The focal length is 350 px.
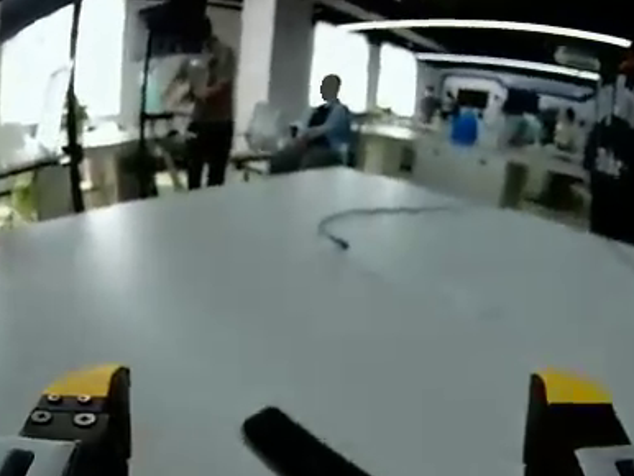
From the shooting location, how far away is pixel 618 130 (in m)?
1.219

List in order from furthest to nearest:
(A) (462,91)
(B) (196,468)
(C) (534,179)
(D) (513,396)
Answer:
(A) (462,91)
(C) (534,179)
(D) (513,396)
(B) (196,468)

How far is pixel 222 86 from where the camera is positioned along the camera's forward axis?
7.652 ft

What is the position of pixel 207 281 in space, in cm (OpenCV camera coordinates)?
(-14.7, 6.1, 45.0)

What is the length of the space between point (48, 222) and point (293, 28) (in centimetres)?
391.1

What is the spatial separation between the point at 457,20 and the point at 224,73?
358.4 centimetres

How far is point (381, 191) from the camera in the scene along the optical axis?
37.51 inches

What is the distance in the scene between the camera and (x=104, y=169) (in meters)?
2.179

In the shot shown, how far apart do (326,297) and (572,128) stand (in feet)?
14.108

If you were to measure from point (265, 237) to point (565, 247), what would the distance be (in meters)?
0.640

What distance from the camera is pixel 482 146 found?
2.694m

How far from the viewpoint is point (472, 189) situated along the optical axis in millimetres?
2420

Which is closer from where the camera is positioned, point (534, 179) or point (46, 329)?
point (46, 329)

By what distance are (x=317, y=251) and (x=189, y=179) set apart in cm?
207.8

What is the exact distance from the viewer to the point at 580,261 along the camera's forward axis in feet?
1.806

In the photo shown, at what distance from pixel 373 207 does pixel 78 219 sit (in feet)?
2.201

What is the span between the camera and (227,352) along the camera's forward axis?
0.329m

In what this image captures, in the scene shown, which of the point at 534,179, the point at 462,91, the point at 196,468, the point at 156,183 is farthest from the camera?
the point at 462,91

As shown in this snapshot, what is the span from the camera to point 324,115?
8.706 feet

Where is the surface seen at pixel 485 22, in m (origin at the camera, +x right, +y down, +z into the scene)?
(2.301, -2.902, 3.625)

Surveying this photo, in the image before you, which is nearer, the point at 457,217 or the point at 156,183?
the point at 457,217

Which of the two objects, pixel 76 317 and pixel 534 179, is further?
pixel 534 179

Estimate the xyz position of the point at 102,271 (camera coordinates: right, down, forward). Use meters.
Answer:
(-0.312, 0.056, 0.435)
